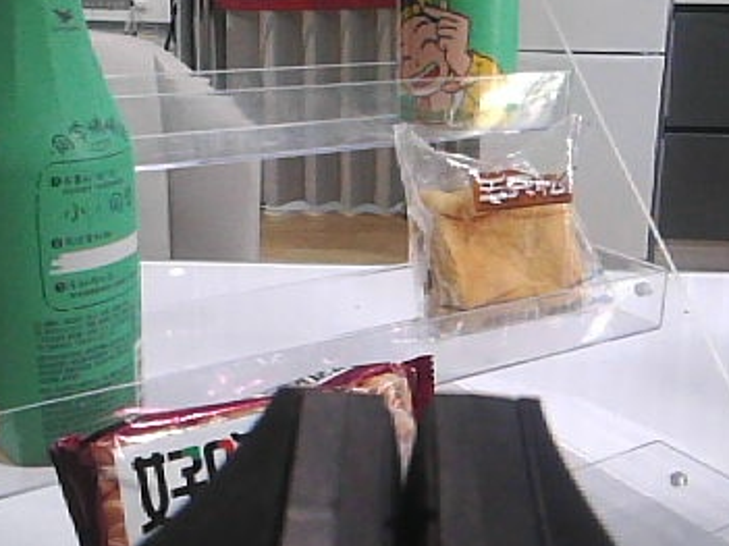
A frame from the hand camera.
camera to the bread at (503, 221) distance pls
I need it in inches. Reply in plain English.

Close to 18.4 inches.

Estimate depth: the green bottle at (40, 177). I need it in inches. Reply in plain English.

That's 13.4 inches.

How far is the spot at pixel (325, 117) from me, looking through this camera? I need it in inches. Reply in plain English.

Close to 19.0 inches.

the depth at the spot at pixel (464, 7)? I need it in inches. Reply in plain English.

I'd say 19.8 inches.

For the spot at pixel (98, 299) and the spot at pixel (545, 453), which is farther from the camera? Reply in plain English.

I think the spot at pixel (98, 299).

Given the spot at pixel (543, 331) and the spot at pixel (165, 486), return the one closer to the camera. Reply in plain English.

The spot at pixel (165, 486) sits closer.

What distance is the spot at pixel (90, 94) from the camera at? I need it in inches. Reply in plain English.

About 13.8 inches.

